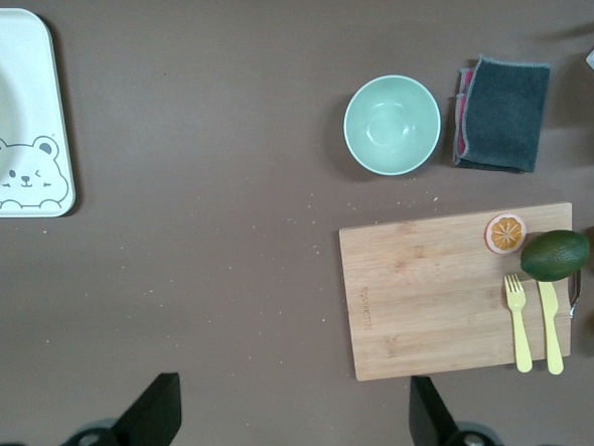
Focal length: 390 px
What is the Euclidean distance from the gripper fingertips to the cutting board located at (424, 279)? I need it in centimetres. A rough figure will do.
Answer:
roughly 43 centimetres
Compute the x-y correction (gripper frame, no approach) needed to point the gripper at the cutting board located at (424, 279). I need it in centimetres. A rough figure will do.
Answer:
right 16 centimetres, down 4 centimetres
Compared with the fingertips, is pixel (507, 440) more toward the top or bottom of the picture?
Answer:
bottom
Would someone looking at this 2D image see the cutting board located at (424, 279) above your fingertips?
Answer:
yes
